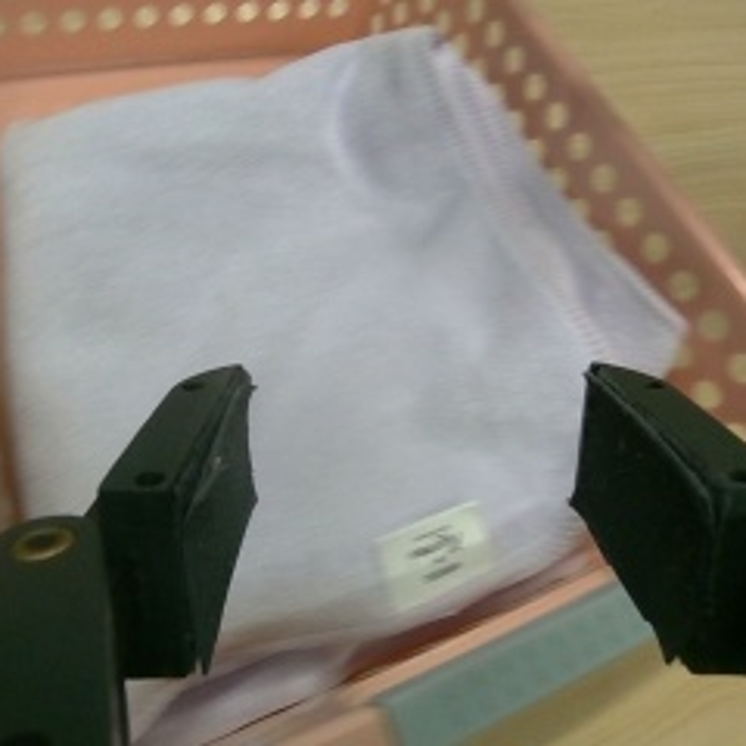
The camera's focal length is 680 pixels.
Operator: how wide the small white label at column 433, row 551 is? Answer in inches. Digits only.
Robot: 0.7
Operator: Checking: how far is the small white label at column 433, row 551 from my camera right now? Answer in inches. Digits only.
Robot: 6.6
